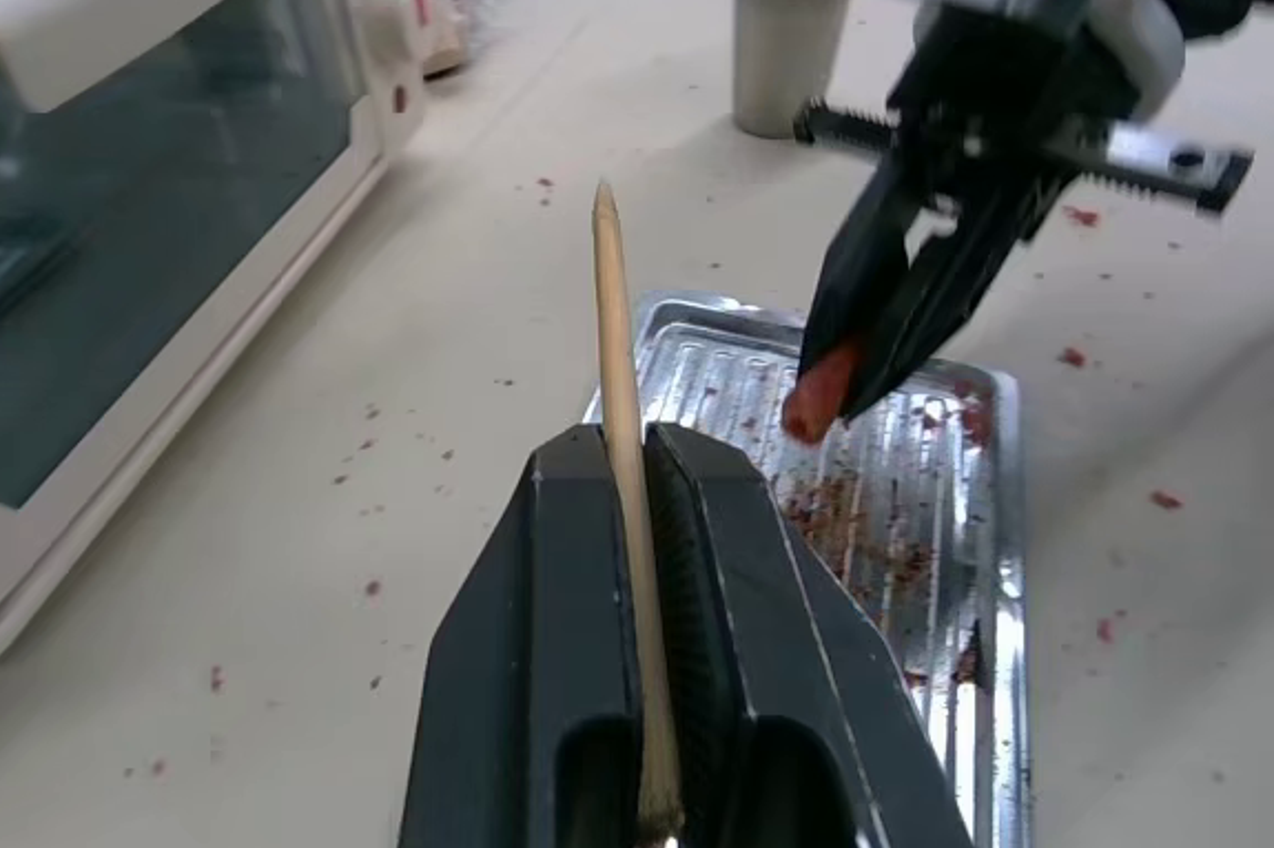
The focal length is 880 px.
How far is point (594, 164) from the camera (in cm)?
43.8
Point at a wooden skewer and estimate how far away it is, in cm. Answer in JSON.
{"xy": [661, 800], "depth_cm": 6.8}
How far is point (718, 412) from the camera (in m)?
0.29
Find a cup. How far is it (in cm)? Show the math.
Position in the image: (789, 14)
Edges: (734, 36), (838, 36)
Apparent size = 838 − 734 = 104 px
Physical size ≈ 5.0 cm
Distance = focal length × physical size ÷ apparent size = 880 × 5.0 ÷ 104 = 42.3 cm
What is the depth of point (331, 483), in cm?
30.0
